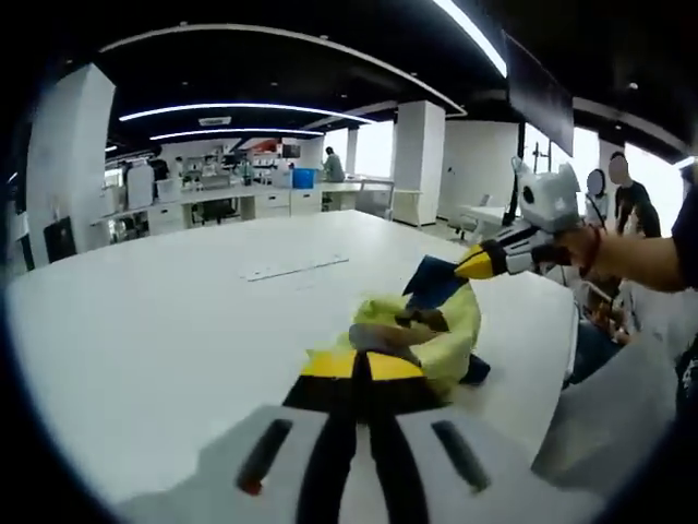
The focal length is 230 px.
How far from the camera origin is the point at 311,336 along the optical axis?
12.82 inches

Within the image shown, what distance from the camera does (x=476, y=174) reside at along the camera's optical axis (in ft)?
14.061

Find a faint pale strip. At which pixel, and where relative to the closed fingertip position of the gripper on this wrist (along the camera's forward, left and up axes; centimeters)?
(295, 266), offset (42.9, 15.5, 2.7)

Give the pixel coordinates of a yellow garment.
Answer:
(437,334)

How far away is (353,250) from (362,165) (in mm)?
5707

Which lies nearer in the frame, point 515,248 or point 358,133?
point 515,248

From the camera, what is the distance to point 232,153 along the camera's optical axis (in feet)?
16.031

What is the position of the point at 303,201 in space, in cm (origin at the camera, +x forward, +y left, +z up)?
(251.9, 62.8, 63.5)

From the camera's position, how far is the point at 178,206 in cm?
165.1

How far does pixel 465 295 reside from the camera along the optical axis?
242mm

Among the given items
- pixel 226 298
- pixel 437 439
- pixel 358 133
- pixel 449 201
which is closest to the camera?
pixel 437 439

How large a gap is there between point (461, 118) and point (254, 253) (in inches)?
215.12

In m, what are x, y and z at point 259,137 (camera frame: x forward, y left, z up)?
(5.531, 2.873, 3.453)

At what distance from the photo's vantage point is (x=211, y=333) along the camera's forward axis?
29.6 centimetres

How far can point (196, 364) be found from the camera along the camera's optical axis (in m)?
0.232

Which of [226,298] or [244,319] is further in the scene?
[226,298]

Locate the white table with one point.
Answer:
(164, 317)

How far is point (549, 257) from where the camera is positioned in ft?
0.656

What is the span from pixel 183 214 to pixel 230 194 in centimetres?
56.6

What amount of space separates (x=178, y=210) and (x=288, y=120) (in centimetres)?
520.5
